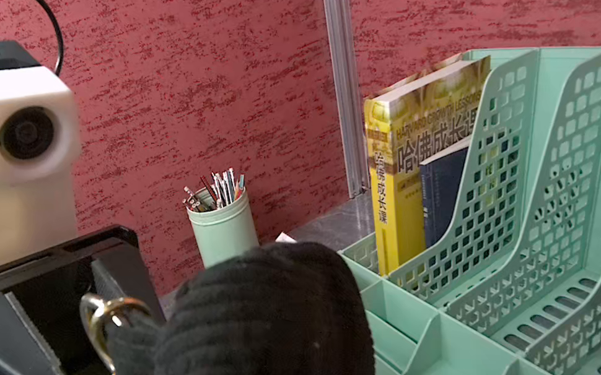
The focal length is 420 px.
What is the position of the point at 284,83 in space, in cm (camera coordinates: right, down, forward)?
(-4.0, -19.0, 85.1)

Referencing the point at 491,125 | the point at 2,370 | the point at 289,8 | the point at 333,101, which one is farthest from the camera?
the point at 333,101

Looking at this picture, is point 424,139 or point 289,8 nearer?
point 424,139

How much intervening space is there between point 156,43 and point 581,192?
621 millimetres

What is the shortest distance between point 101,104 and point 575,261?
2.335 feet

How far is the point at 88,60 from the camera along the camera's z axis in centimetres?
62.9

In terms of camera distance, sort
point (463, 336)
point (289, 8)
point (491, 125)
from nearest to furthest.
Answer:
1. point (463, 336)
2. point (491, 125)
3. point (289, 8)

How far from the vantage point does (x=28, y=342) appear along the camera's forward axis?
11.7 cm

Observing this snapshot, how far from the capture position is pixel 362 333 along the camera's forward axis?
0.318ft

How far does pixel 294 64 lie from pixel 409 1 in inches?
8.51

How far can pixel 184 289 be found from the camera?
0.08m

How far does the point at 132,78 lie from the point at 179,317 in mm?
684

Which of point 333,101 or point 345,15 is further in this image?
point 333,101

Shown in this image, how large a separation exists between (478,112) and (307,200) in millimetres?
446

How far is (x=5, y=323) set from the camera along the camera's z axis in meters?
0.12

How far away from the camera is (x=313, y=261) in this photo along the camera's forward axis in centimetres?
9.3

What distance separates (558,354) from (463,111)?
0.919 feet

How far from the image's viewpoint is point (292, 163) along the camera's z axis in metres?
0.91

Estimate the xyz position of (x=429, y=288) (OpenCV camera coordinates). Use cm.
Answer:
(16.4, 12.9, 60.6)

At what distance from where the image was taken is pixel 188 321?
7.3cm

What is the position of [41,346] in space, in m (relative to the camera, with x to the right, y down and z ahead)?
(-0.084, 0.048, 0.118)

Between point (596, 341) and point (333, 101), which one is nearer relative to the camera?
point (596, 341)

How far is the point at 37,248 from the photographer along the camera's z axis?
0.16 metres
